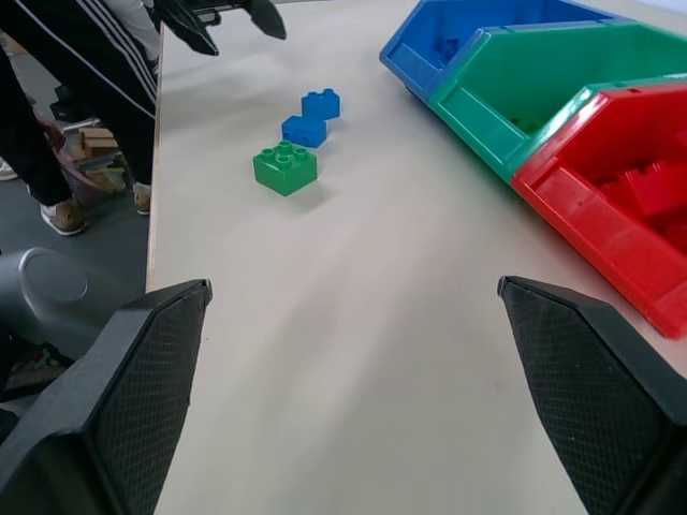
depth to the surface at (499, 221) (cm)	26
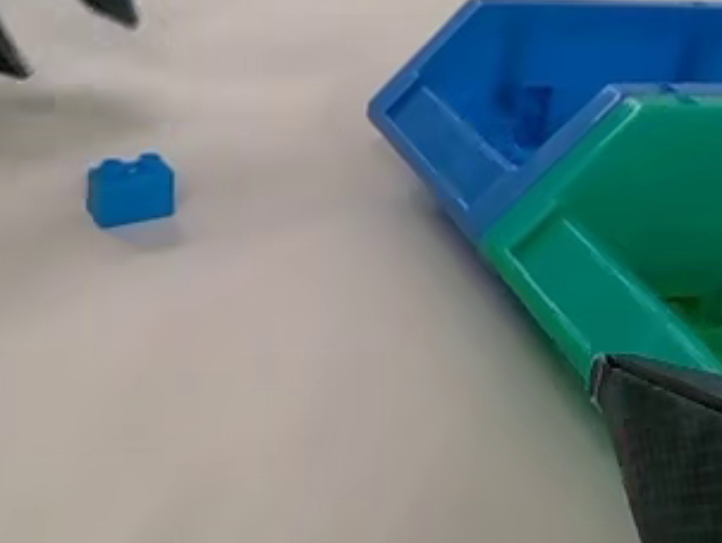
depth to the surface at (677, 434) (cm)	9
